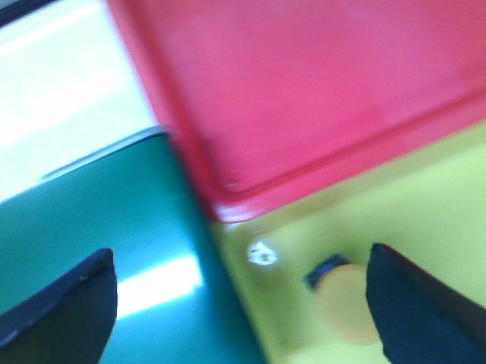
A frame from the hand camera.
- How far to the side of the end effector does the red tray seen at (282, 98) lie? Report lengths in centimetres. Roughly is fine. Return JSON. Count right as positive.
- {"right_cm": 3}
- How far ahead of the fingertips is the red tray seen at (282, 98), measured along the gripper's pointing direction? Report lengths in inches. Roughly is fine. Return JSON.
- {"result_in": 8}
